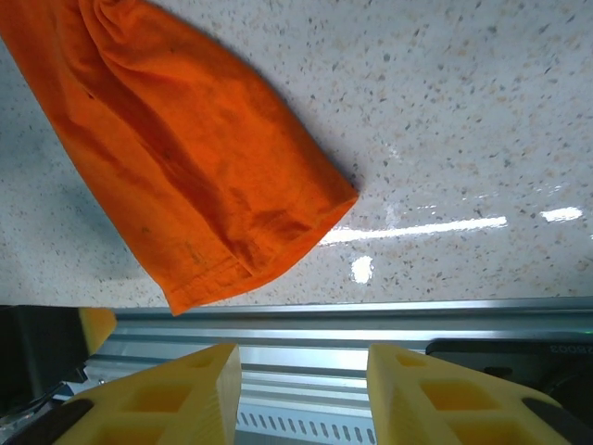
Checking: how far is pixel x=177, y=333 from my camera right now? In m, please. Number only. 0.356
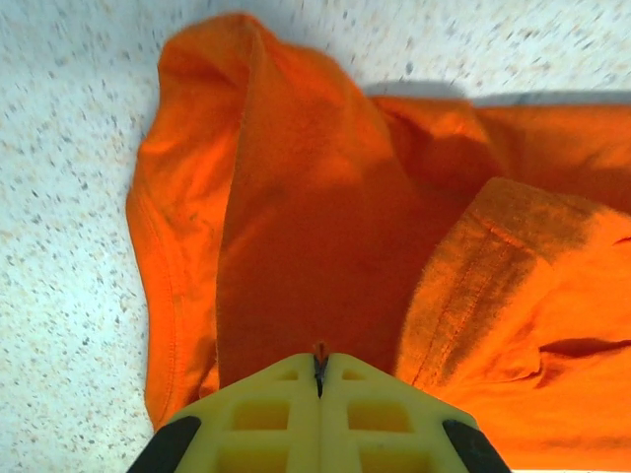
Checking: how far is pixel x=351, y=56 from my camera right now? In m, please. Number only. 0.195
